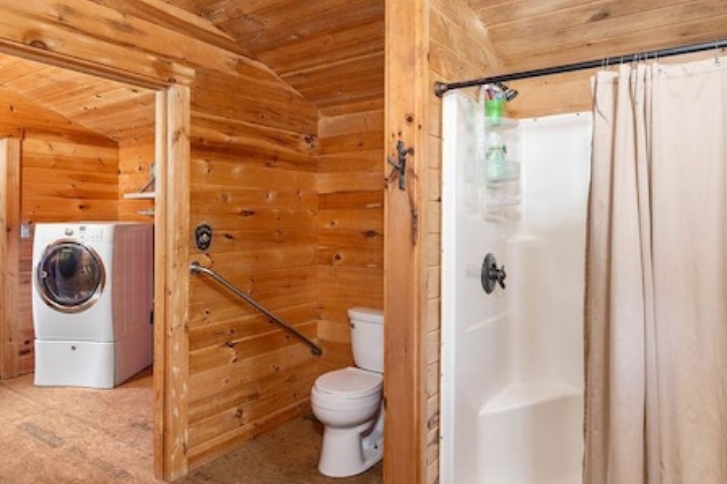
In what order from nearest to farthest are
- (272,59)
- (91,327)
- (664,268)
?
1. (664,268)
2. (272,59)
3. (91,327)

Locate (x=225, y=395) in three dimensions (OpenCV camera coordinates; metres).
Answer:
(-0.71, 0.78, 2.51)

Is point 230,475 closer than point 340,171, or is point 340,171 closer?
point 230,475

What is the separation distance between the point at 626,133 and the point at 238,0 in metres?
1.72

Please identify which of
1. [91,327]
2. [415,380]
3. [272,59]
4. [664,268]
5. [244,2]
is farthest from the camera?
[91,327]

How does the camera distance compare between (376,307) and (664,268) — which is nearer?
(664,268)

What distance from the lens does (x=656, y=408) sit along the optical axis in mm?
1383

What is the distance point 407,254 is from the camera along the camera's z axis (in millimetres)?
1680

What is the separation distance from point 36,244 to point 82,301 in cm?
54

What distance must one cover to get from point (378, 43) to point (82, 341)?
2859 mm

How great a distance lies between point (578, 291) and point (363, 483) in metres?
1.37

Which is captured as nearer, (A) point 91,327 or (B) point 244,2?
(B) point 244,2

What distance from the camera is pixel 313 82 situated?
108 inches

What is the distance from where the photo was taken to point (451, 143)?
5.86 ft

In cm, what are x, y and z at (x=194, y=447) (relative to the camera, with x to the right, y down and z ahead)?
(-81, 98, 235)

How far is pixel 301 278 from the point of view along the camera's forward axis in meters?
3.02

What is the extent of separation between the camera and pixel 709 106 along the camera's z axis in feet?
4.33

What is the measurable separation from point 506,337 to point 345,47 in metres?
1.60

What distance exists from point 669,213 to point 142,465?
2.46 meters

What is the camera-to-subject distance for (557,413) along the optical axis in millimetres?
2215

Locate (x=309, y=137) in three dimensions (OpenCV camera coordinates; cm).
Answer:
(-34, -65, 302)

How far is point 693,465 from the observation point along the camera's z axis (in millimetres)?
1349

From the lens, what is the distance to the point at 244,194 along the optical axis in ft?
8.49
